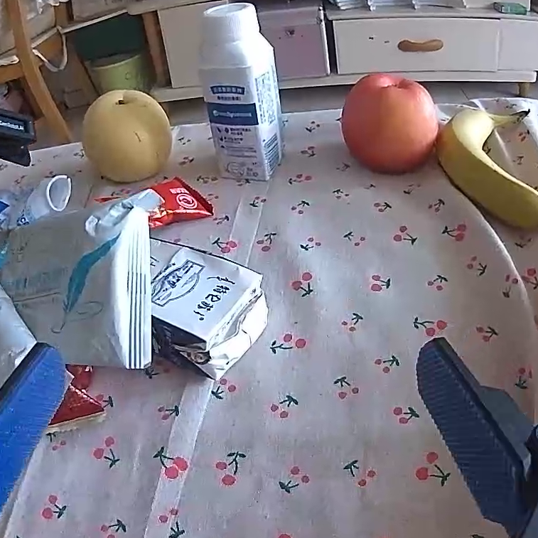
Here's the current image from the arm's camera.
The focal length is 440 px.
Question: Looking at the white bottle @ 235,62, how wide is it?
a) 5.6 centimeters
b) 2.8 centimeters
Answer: a)

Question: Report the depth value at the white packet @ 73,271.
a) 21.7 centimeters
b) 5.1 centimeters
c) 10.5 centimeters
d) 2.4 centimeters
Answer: a)

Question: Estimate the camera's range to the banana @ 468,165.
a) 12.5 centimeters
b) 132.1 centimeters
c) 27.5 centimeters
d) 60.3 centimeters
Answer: c)

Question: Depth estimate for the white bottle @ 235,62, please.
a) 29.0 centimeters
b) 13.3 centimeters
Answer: a)

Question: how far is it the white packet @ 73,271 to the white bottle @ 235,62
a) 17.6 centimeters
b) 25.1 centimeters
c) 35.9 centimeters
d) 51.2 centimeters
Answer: a)

